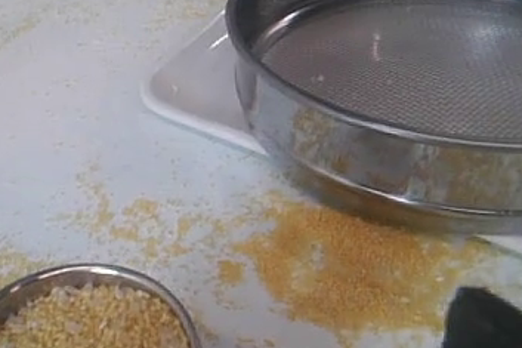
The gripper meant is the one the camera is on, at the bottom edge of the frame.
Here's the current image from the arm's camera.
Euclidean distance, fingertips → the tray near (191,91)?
approx. 27.9cm
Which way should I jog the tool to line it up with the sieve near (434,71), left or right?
right
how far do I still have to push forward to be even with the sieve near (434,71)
approx. 26.7cm
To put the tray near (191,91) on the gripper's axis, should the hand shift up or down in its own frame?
down
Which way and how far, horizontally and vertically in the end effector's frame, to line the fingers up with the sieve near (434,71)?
14.2cm right / 2.6cm down
